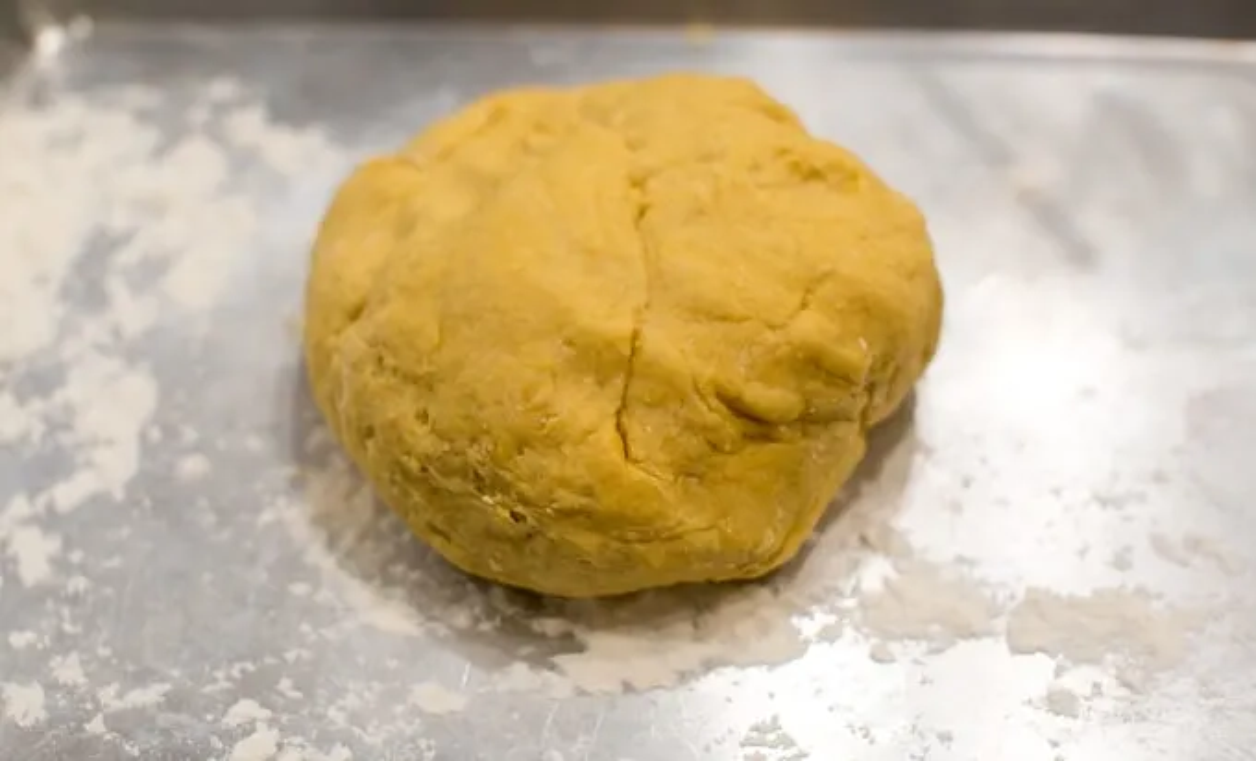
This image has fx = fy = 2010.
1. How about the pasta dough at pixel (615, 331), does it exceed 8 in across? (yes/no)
No
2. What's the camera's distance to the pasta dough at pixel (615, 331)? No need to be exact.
46 cm
